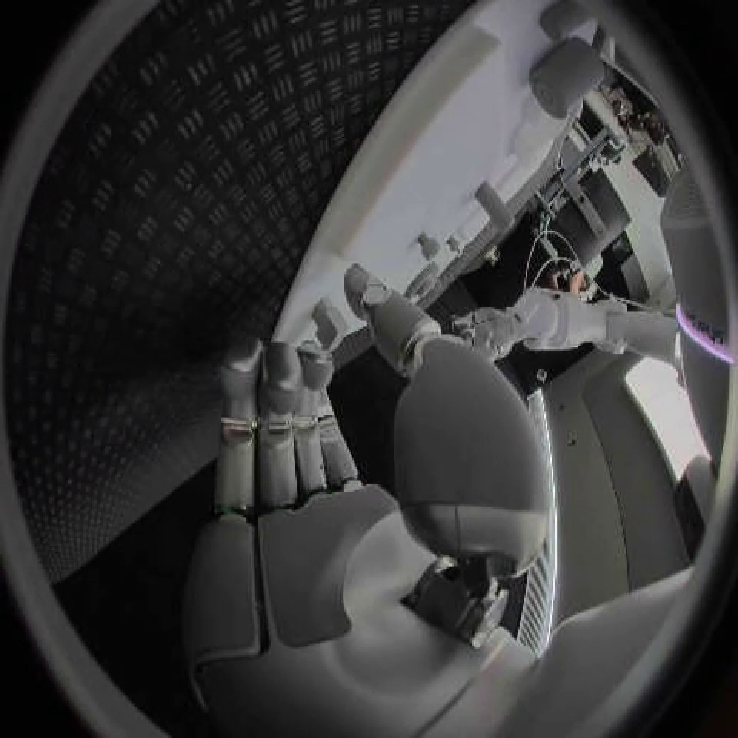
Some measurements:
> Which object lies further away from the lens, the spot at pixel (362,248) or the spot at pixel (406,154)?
the spot at pixel (362,248)
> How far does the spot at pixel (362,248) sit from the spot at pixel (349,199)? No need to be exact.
2 cm
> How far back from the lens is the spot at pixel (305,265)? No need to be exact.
10 cm
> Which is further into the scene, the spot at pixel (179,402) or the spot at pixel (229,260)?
the spot at pixel (179,402)
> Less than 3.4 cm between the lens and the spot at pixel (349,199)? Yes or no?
no
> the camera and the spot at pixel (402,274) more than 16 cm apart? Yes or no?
yes
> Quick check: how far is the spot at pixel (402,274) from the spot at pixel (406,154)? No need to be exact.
16 cm
